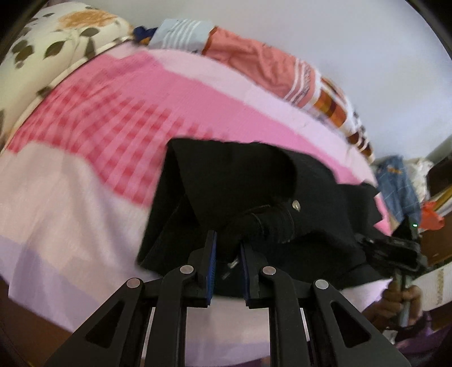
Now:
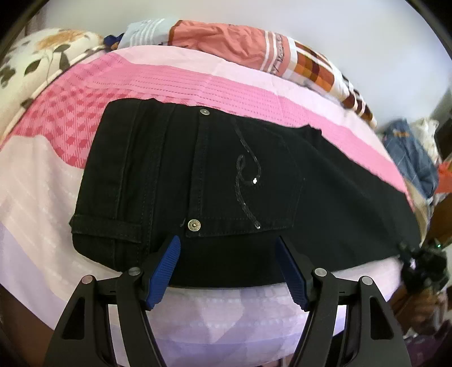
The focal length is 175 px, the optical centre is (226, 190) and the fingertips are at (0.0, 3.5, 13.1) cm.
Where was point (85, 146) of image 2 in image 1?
[133, 174]
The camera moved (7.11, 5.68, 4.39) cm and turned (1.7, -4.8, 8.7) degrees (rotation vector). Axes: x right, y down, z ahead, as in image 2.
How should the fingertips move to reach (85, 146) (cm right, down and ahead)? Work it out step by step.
Same point in image 1: (133, 174)
Lens distortion: too large to triangulate
Depth by eye ~ 15.3 cm
Right of the camera ~ -17.0 cm
Down from the camera ~ -5.3 cm
Offset = (right, down, depth) - fingertips = (-17.0, -5.3, 15.3) - (0.0, 3.5, 13.1) = (-17.0, -8.8, 2.2) cm
Would closing now pinch that exact spot? no
